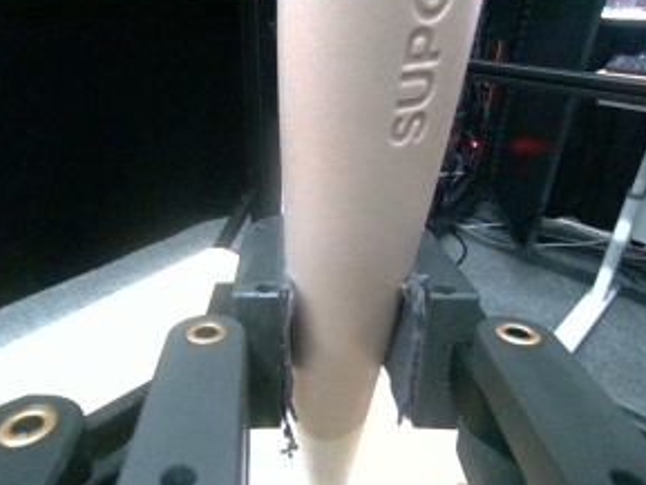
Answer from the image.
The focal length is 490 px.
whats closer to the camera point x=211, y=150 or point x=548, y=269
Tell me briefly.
Going with point x=211, y=150.
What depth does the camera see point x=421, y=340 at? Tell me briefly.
Around 0.08m.
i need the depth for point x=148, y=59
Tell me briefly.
1.26m or so.
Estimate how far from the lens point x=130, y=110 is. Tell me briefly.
1.28m, roughly.
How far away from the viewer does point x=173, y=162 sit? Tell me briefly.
Around 1.47m.
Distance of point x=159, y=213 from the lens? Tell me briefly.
Maybe 1.52m.
